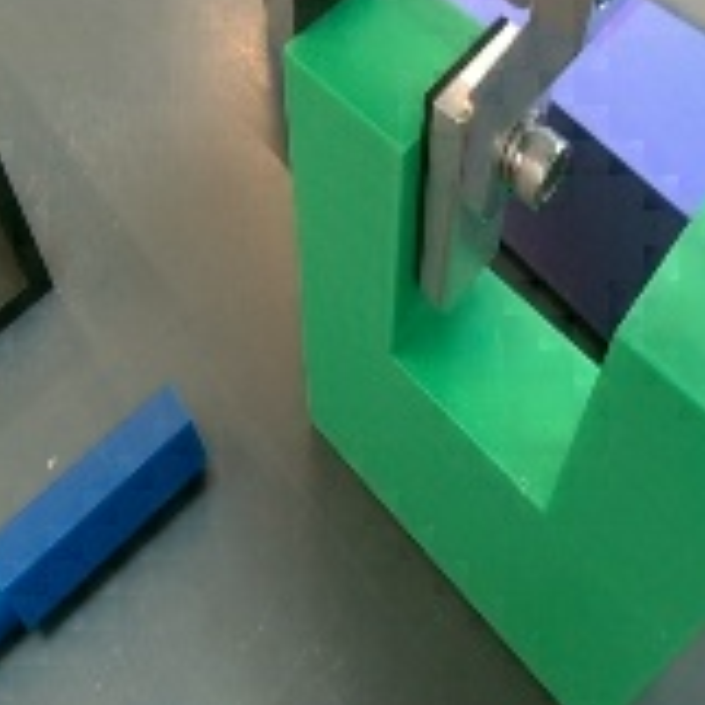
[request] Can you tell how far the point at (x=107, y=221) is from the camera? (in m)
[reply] The camera is 0.236 m from the point at (x=107, y=221).
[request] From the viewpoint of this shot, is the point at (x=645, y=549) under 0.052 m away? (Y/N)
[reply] N
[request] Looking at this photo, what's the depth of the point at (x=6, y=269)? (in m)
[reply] Looks like 0.220 m.
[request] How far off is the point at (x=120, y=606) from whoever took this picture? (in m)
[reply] Roughly 0.182 m from the viewpoint.
